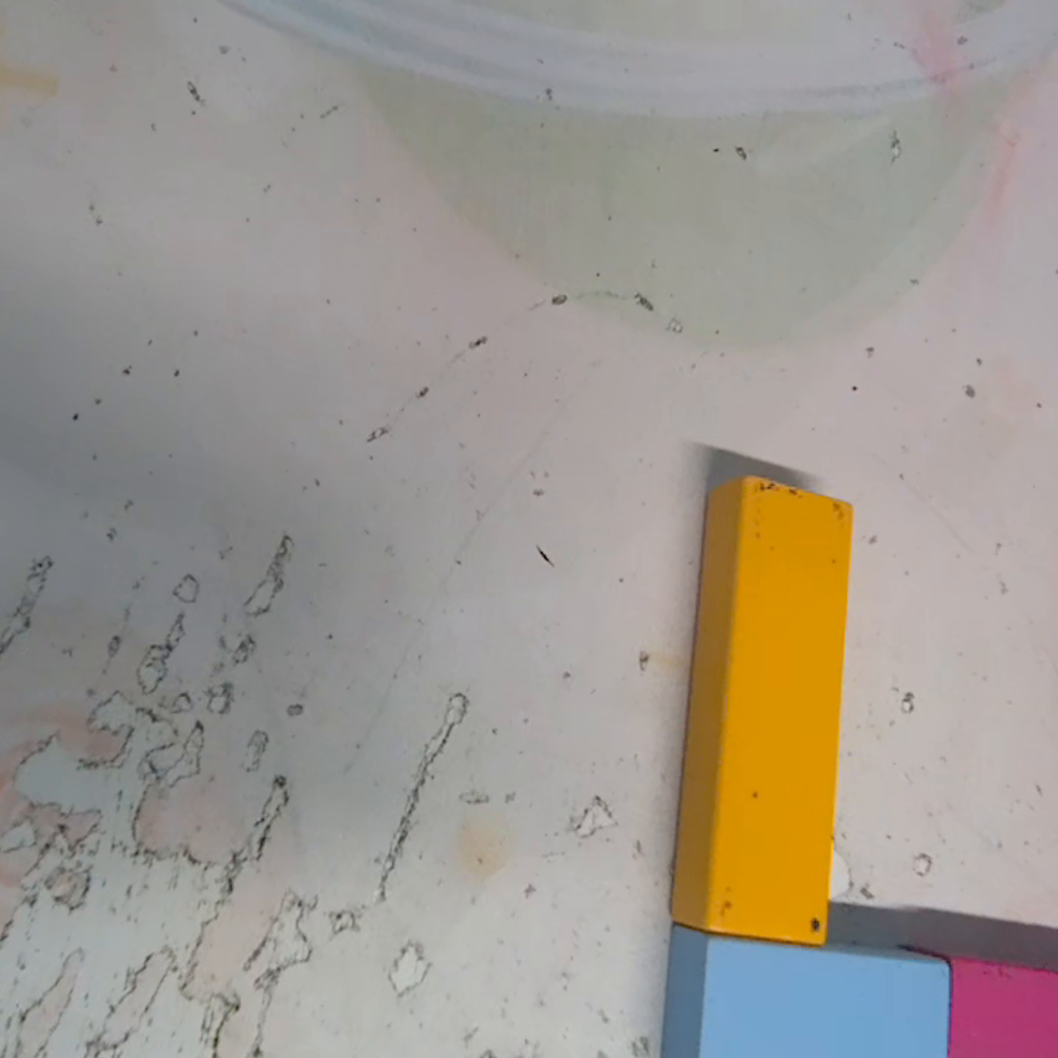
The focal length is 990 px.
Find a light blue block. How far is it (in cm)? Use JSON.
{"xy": [787, 1020], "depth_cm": 19.9}
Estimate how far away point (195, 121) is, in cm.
19.9
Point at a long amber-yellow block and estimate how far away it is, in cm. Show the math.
Pixel: (757, 713)
Endpoints: (689, 703), (839, 715)
Span in pixels = √((839 - 689)² + (715 - 703)²) = 150 px
Real span ≈ 3.2 cm
Distance = focal length × real span / span in pixels = 990 × 3.2 / 150 = 21.1 cm
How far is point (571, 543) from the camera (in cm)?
21.3
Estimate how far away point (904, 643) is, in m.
0.236
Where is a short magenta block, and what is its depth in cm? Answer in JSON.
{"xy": [1051, 1038], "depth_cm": 21.8}
